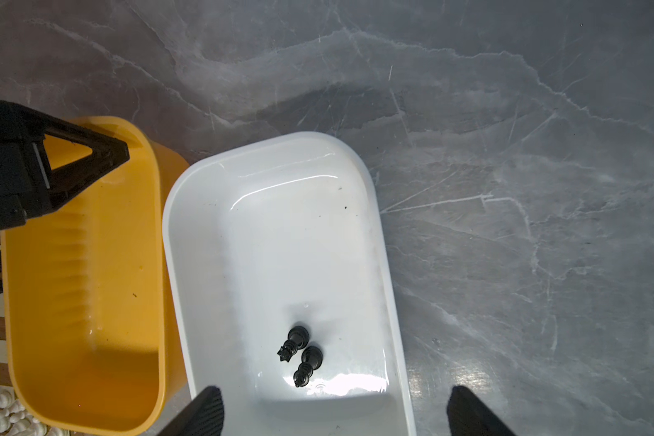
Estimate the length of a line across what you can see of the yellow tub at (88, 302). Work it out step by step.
Physical size ≈ 24.8 cm
Edge pixels: (92, 434), (95, 116)
Apparent size = √((95 - 92)² + (434 - 116)²) = 318 px
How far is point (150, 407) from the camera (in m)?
0.244
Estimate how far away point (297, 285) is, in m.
0.261
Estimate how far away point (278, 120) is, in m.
0.261
